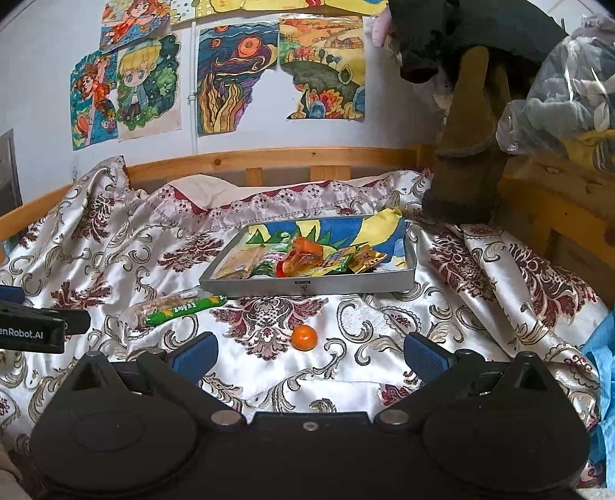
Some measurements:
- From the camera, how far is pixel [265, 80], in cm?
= 74.3
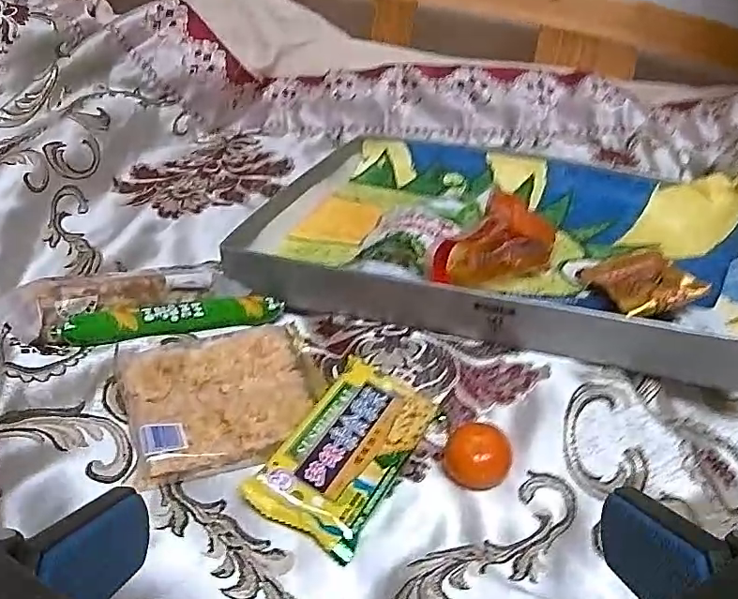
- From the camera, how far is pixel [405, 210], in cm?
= 53.7
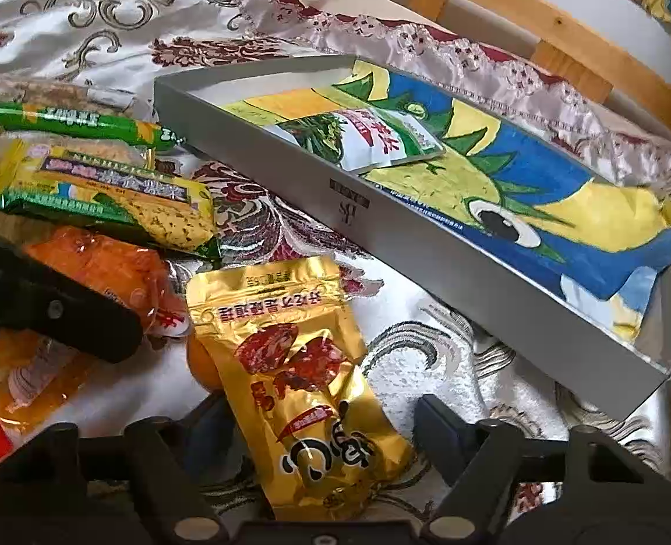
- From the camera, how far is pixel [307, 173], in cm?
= 21.8
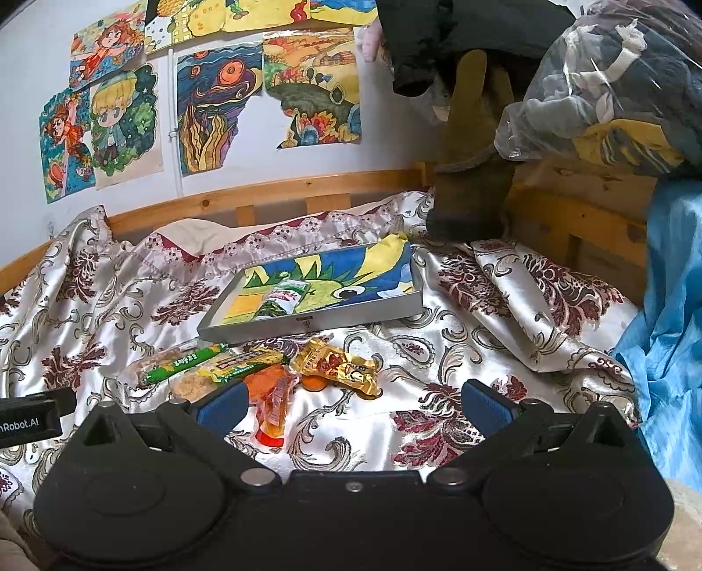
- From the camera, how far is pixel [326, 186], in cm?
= 84.3
